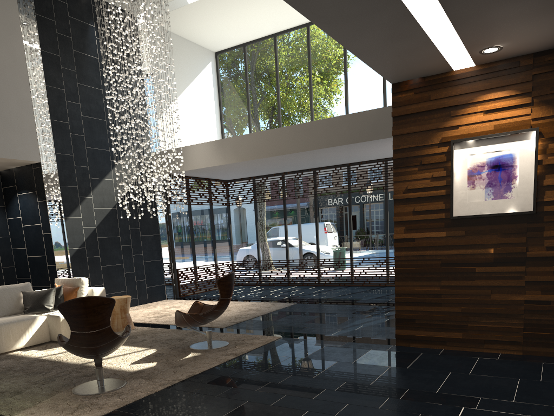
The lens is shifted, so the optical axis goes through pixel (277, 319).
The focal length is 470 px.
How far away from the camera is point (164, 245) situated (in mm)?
10595

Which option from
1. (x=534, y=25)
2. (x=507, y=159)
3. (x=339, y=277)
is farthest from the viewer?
(x=339, y=277)

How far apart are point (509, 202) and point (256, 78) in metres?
8.83

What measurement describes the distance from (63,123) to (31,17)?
165 centimetres

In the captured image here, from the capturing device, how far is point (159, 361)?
5304 millimetres

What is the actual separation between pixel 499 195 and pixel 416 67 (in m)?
1.45

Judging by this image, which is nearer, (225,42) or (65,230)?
(65,230)

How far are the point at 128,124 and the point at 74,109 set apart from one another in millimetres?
952

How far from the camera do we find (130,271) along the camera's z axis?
32.1 ft

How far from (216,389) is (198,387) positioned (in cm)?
20

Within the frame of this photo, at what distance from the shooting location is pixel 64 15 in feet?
27.1

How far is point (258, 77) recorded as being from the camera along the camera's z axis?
11359 millimetres

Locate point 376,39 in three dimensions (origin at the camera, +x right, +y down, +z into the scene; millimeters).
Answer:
(781, -2207, 3669)

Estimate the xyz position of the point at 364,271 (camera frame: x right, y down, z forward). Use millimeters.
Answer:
(2036, -1130, 10870)

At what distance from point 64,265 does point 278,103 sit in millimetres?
6341

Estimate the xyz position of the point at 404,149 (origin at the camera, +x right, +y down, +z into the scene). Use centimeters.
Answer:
(135, -180, 491)

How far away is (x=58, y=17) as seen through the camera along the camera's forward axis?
322 inches

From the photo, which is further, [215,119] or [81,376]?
[215,119]

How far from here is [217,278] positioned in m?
12.2

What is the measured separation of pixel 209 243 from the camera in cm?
1194

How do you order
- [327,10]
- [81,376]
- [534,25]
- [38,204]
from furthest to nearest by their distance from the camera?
[38,204] > [81,376] > [534,25] > [327,10]

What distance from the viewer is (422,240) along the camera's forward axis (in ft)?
16.4

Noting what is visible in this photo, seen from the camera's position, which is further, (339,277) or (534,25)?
(339,277)
